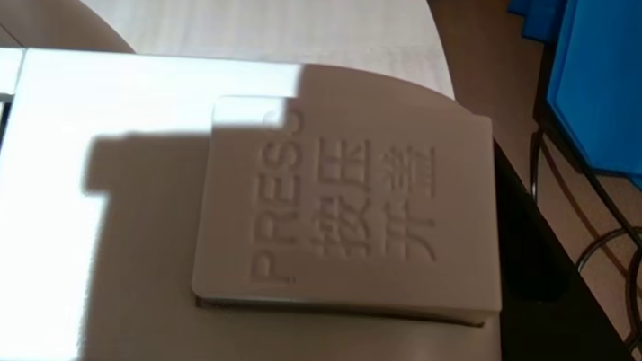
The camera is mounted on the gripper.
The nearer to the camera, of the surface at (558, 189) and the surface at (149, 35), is the surface at (149, 35).
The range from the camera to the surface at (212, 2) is 10.2 in.
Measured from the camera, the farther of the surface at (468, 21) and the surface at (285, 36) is the surface at (468, 21).
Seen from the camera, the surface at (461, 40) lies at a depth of 23.6 in.
